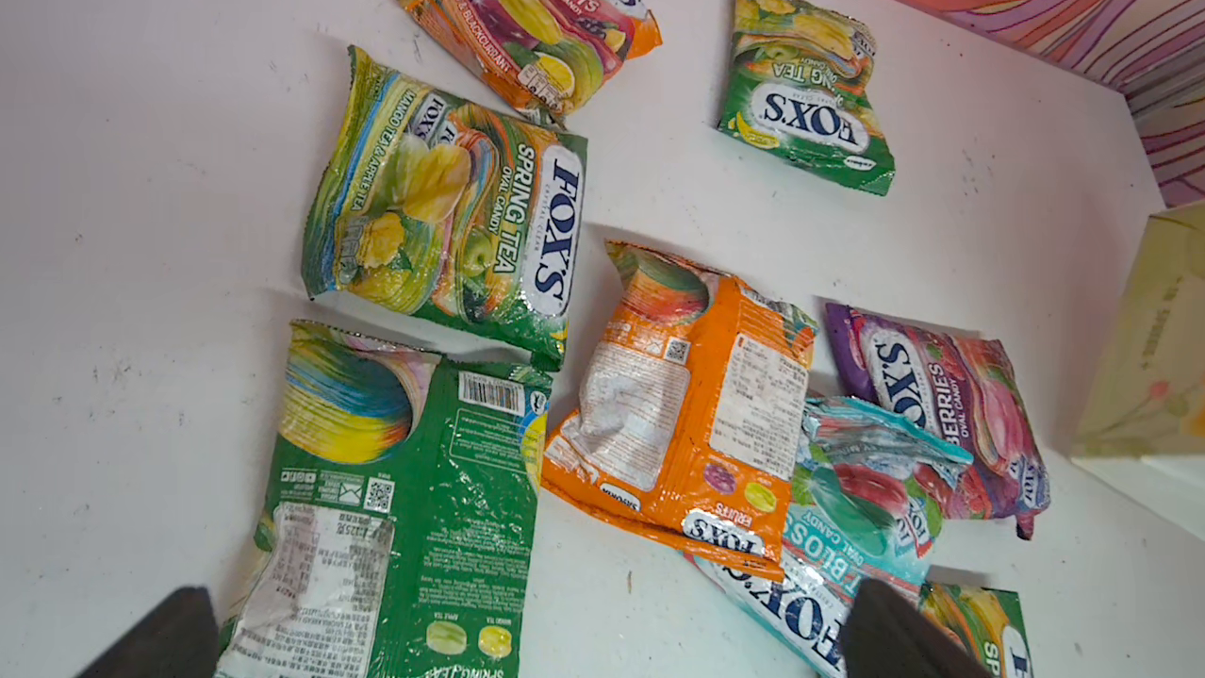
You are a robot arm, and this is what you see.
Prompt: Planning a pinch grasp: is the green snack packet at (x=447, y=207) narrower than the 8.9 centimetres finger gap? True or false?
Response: false

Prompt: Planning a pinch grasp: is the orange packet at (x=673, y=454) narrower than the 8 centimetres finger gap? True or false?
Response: false

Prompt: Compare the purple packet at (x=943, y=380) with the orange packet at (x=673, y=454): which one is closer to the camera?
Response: the orange packet

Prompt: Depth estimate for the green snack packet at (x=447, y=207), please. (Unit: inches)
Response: 12.8 inches

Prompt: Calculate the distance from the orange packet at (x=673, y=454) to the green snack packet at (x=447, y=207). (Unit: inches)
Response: 6.5 inches

